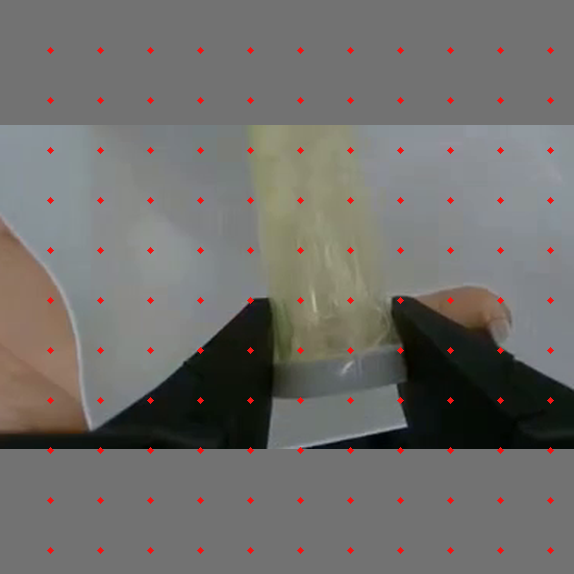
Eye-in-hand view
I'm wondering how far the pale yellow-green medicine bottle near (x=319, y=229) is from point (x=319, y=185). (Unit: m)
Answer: 0.009 m.
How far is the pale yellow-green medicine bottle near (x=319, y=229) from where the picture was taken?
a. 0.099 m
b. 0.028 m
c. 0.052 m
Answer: a
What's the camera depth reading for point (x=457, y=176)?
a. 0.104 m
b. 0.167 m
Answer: b
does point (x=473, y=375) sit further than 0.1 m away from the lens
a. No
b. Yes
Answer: a
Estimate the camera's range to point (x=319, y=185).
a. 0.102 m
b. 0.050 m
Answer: a
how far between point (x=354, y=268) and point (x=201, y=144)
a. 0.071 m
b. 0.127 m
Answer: a
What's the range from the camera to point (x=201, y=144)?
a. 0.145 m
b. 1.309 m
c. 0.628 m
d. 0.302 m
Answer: a
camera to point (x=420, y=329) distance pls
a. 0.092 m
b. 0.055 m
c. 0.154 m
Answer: a
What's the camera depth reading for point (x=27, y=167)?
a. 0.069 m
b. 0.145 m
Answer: b
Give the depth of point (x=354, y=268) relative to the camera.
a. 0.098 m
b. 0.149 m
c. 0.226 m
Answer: a
